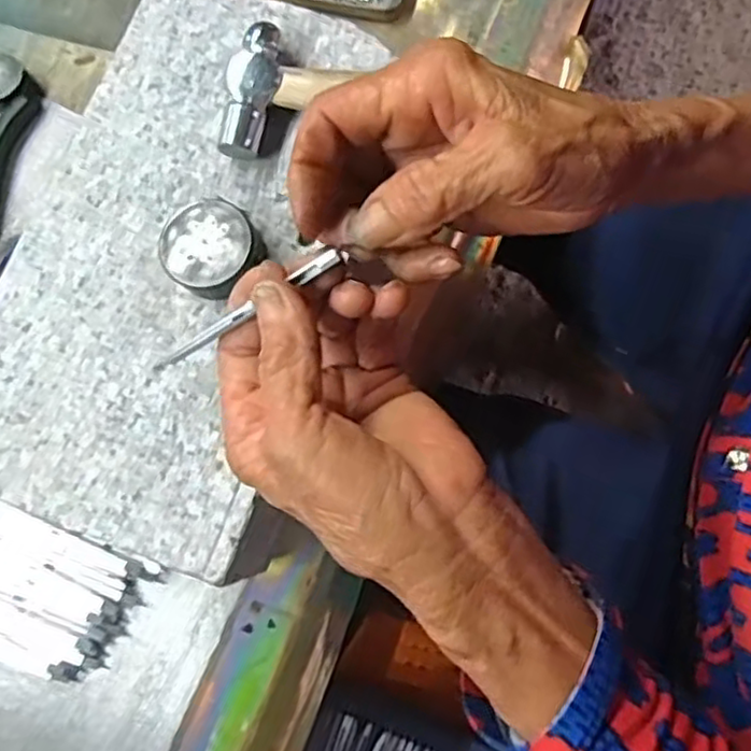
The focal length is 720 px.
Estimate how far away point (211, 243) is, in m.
0.288
